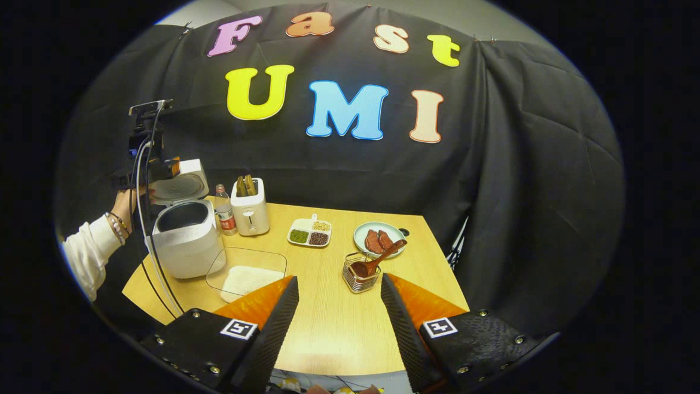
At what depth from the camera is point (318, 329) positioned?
1.188 feet

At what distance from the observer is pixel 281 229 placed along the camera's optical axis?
2.345ft

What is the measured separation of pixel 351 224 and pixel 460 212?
0.628m

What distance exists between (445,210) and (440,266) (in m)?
0.434

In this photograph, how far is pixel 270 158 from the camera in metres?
0.829

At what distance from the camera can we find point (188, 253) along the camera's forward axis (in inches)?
13.43

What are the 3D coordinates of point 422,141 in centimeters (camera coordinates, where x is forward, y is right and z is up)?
(84.9, 35.7, 30.5)

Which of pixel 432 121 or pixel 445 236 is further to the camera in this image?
pixel 445 236

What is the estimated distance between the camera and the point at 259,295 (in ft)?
0.330

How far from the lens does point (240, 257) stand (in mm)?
524

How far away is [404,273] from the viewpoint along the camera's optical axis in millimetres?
591

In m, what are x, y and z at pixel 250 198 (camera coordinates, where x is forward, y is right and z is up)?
(0.609, -0.347, -0.007)

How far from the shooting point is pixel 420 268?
616 mm

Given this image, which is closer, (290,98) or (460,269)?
(290,98)

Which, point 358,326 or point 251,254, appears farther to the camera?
point 251,254

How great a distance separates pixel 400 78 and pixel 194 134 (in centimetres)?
102.8

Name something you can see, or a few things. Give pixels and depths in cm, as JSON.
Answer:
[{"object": "bench", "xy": [325, 339], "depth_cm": 33.7}, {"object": "toaster", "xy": [249, 209], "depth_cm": 58.7}, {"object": "chopstick holder", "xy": [360, 276], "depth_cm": 46.4}, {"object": "rice cooker", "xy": [187, 240], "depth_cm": 33.4}, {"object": "wooden spoon", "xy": [381, 259], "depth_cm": 45.5}, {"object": "divided dish", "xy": [310, 232], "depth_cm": 70.6}]

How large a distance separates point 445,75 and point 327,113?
660mm
